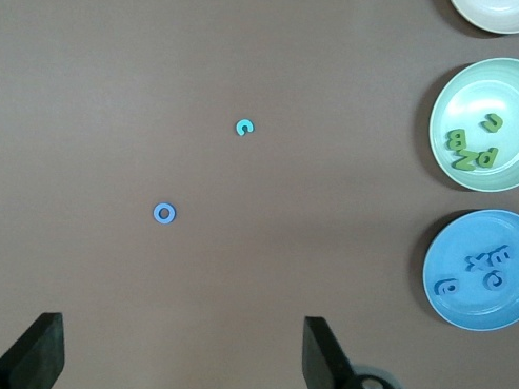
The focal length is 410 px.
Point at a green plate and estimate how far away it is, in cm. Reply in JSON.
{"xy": [493, 100], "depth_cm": 61.9}
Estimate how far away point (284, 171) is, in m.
0.639
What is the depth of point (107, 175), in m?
0.641
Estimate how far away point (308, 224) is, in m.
0.650
